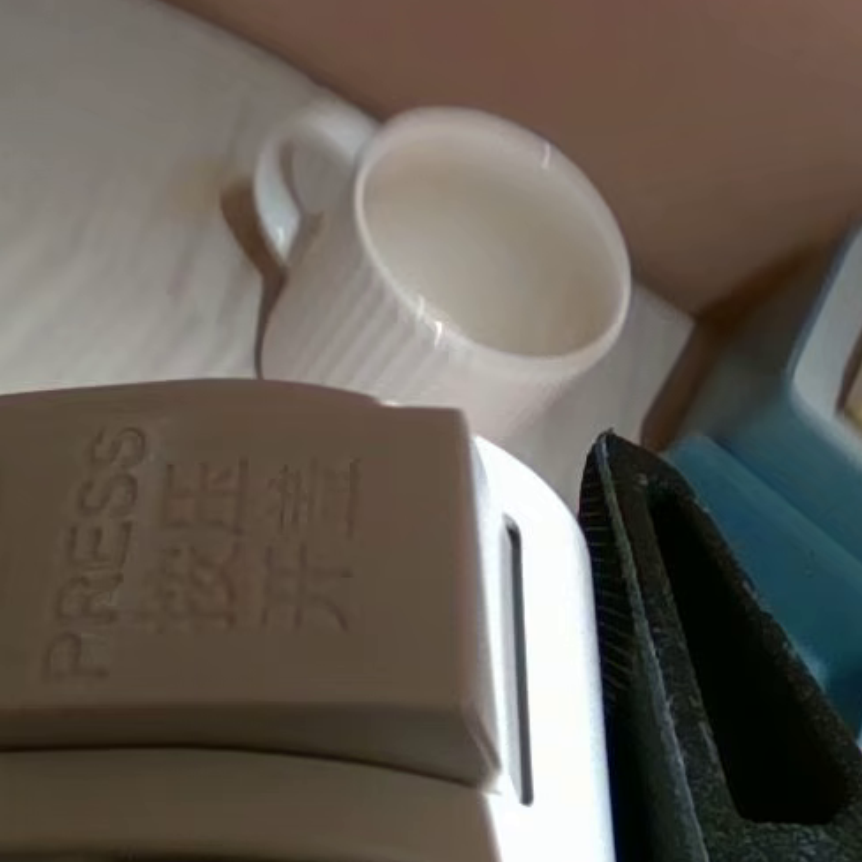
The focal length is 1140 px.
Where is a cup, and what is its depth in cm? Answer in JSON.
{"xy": [435, 204], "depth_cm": 36.9}
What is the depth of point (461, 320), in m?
0.396
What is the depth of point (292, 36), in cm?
45.2
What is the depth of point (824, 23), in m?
0.382
